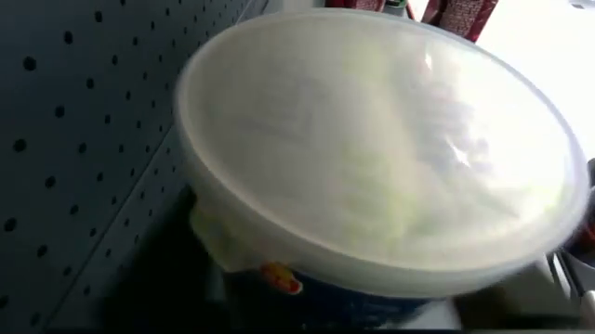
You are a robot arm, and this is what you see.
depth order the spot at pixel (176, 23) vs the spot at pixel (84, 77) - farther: The spot at pixel (176, 23).
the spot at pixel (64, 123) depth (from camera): 169 mm.
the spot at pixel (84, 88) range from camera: 181 mm.
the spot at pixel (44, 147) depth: 158 mm.
